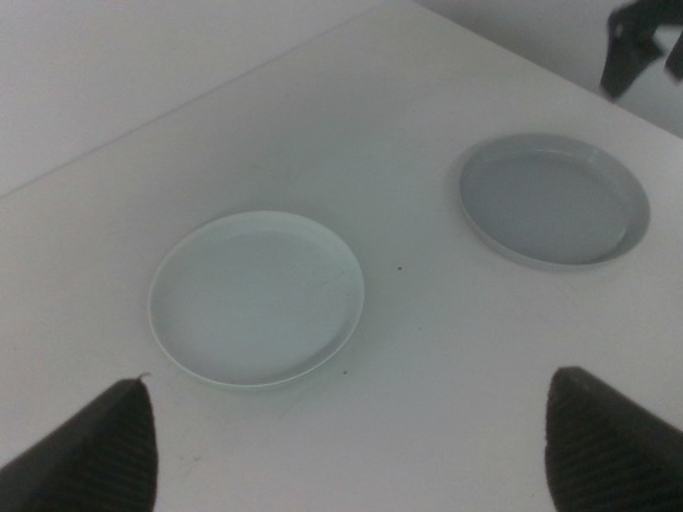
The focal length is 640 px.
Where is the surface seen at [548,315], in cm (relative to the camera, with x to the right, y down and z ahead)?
(18.4, 5.2, 57.8)

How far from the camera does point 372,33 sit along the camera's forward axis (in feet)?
2.875

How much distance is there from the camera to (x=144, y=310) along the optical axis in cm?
58.0

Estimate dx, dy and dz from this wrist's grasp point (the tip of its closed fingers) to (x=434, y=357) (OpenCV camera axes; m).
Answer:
(0.078, 0.055, 0.429)

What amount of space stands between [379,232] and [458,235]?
3.07 inches

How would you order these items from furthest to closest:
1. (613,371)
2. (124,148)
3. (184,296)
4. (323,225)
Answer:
(124,148)
(323,225)
(184,296)
(613,371)

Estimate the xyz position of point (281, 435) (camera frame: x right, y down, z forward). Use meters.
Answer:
(-0.047, 0.140, 0.502)

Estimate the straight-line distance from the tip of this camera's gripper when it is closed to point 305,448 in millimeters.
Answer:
395

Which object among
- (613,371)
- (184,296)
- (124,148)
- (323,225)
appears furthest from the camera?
(124,148)

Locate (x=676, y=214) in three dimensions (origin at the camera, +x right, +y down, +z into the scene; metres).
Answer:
(0.337, -0.042, 0.660)

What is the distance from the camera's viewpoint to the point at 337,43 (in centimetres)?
86.3

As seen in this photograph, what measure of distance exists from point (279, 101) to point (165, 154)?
15.6 centimetres

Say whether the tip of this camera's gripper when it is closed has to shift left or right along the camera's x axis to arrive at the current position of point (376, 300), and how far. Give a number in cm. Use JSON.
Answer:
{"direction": "right", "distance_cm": 3.0}

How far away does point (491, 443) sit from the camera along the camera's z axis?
501mm

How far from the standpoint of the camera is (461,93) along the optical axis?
786 mm

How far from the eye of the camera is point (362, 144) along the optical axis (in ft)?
2.396

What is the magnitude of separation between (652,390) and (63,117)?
0.612m

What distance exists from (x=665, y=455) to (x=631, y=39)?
0.498 meters

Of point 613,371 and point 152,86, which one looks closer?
point 613,371

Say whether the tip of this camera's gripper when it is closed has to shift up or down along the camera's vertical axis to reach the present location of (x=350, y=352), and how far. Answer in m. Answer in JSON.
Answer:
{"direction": "down", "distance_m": 0.051}

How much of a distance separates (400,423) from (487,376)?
8.6cm

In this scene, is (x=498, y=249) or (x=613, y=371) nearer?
(x=613, y=371)

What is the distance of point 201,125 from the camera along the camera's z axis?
75.4 centimetres

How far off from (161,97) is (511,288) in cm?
44.8

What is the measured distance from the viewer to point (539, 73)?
81.0cm

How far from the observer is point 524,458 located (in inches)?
19.43

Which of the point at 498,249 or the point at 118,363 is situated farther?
the point at 498,249
